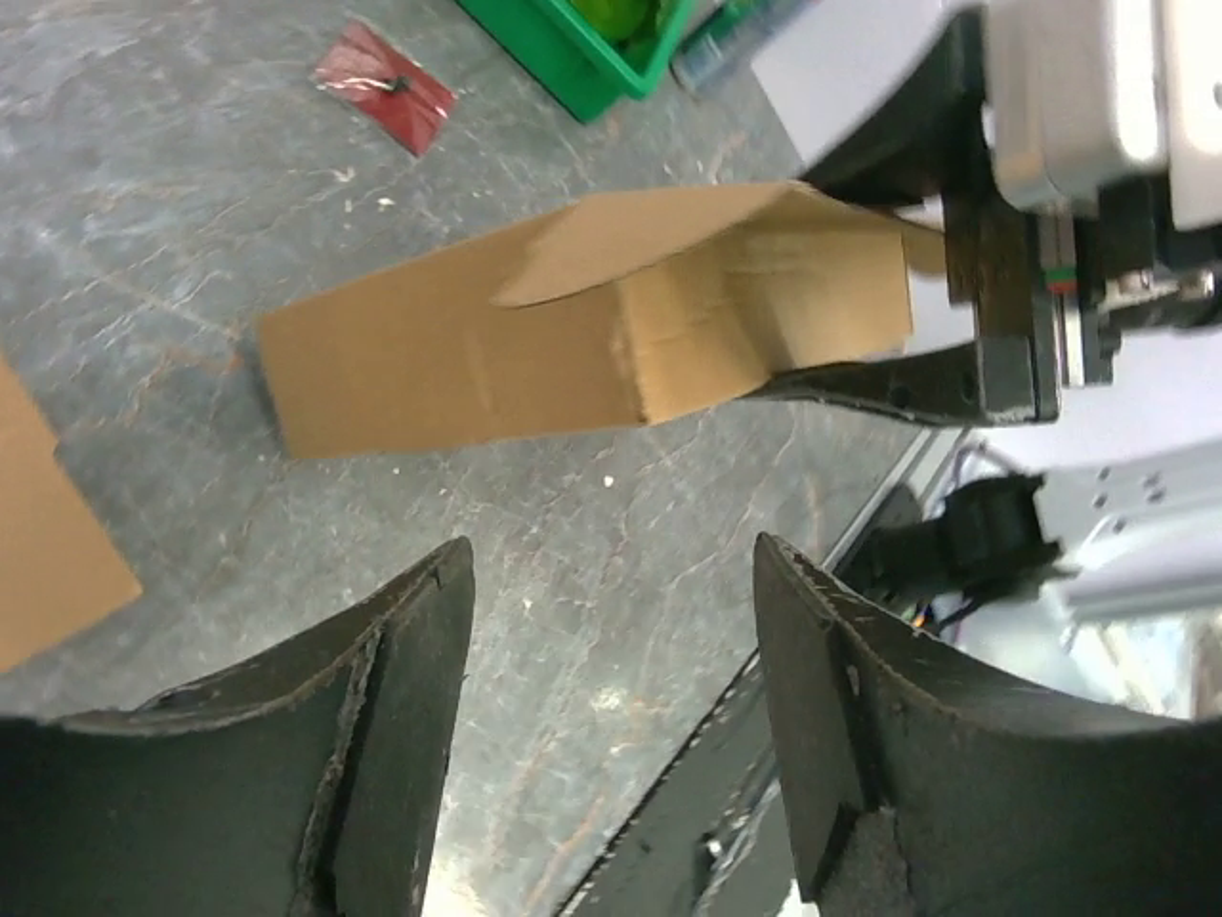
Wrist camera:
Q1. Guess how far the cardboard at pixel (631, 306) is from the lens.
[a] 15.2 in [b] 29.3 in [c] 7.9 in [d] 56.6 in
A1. [c]

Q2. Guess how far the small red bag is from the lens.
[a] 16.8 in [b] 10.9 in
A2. [a]

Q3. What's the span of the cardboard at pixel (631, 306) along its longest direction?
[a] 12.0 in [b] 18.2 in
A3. [a]

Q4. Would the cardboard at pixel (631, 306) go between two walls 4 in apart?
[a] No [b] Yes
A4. [b]

